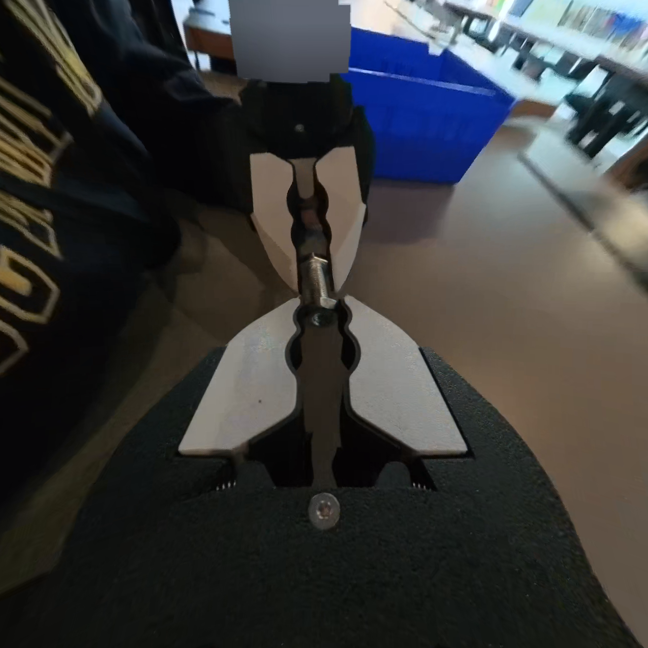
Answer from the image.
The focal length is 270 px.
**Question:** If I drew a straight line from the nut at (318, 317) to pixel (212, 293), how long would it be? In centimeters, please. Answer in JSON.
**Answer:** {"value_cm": 11.1}

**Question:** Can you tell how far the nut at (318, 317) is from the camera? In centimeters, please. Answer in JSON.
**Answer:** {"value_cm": 14.4}

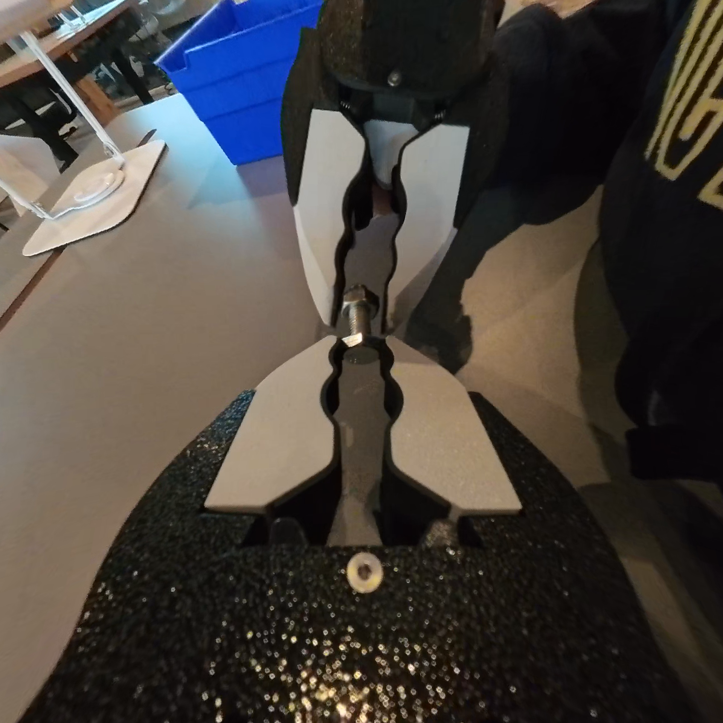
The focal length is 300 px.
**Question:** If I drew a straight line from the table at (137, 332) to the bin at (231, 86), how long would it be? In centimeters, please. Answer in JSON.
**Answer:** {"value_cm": 25.2}

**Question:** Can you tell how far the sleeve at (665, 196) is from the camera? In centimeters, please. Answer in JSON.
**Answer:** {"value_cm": 11.2}

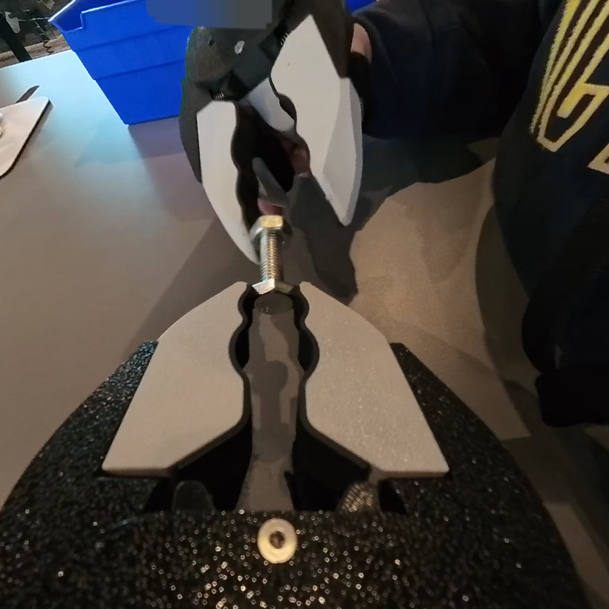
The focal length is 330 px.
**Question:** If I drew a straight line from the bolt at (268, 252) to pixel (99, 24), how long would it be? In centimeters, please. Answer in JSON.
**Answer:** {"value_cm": 32.1}

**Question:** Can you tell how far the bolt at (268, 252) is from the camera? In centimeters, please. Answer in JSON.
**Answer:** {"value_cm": 13.6}

